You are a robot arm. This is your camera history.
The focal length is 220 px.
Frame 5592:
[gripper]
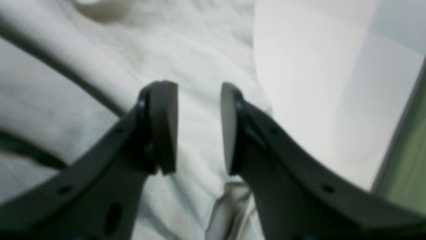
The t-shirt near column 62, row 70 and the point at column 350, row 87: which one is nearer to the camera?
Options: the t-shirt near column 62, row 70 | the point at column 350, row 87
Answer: the t-shirt near column 62, row 70
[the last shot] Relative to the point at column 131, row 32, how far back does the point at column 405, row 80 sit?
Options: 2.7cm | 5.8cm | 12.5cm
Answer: 12.5cm
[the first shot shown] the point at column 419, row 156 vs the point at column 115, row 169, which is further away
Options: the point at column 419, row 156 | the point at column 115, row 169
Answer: the point at column 419, row 156
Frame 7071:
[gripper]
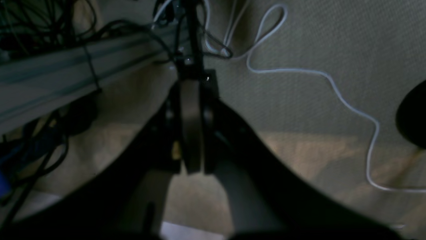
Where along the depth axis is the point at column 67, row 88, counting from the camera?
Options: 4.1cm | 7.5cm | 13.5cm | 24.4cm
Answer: 24.4cm
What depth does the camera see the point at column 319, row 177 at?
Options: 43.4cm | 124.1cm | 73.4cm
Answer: 73.4cm
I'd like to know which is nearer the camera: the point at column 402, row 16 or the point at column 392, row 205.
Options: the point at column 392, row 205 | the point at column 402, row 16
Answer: the point at column 402, row 16
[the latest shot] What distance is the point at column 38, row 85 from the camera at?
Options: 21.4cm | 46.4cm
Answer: 21.4cm
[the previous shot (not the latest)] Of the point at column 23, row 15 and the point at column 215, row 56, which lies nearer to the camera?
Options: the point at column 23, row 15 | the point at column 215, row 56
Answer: the point at column 23, row 15
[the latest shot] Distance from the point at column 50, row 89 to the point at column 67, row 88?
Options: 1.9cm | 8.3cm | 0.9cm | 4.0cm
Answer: 1.9cm
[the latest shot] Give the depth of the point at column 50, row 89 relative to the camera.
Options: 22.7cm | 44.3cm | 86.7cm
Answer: 22.7cm
